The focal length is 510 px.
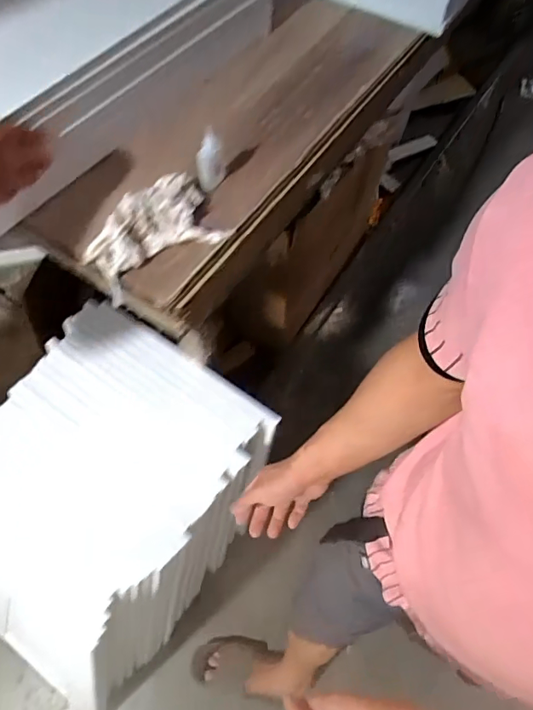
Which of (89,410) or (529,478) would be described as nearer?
(529,478)

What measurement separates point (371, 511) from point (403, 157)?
2356mm

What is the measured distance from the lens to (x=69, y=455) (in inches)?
37.11

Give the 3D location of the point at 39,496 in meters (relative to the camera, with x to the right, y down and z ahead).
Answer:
(-0.422, 0.264, 0.957)

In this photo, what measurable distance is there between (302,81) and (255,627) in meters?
1.326

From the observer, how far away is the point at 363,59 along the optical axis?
1098 millimetres

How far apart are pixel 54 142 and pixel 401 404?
0.585 meters

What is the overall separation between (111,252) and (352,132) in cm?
59.7

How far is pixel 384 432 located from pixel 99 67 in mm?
689

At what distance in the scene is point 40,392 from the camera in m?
0.909

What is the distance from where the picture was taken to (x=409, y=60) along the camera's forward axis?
1.149 m

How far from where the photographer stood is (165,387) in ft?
3.025

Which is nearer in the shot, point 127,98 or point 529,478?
point 529,478

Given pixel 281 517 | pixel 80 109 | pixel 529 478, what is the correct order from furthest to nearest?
1. pixel 80 109
2. pixel 281 517
3. pixel 529 478

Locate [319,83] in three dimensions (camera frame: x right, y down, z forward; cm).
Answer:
(10.6, -54.4, 102.9)

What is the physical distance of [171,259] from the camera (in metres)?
0.725

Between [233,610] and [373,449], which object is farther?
[233,610]

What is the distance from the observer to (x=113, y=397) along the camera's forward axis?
921 mm

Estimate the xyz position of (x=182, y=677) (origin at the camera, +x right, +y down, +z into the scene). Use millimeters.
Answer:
(-213, 820, 1309)

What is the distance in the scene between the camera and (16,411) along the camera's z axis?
0.899m

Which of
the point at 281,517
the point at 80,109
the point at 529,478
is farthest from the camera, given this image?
the point at 80,109

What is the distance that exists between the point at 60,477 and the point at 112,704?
67.0cm

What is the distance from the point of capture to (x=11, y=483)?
93.5 cm
